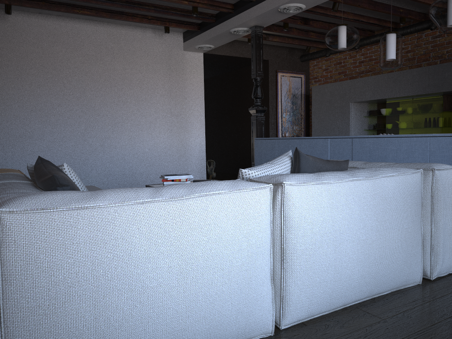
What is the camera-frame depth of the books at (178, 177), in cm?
374.2
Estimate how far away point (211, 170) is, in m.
3.978
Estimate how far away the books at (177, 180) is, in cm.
372.3
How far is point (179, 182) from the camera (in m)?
3.737
